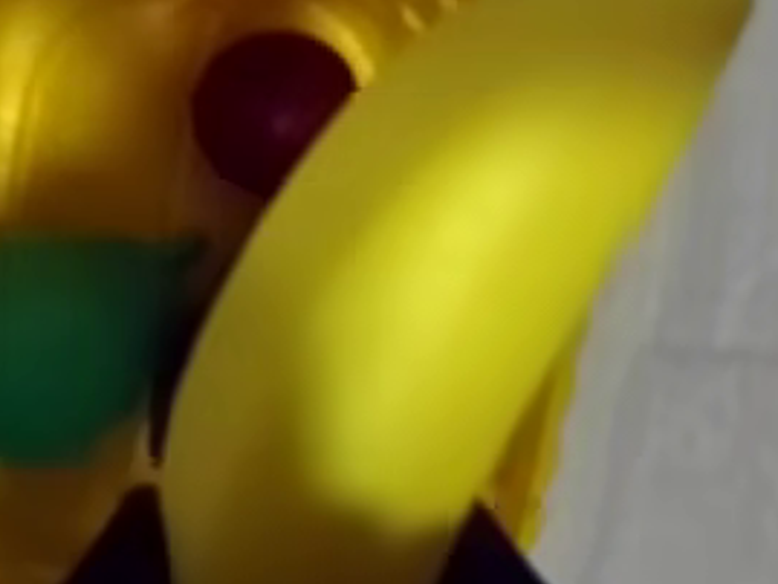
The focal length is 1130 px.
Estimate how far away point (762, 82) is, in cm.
36.2
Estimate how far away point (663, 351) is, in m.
0.37
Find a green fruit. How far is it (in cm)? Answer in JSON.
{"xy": [36, 345], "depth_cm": 26.9}
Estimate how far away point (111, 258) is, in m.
0.29
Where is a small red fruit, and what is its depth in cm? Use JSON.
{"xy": [267, 102], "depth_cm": 29.2}
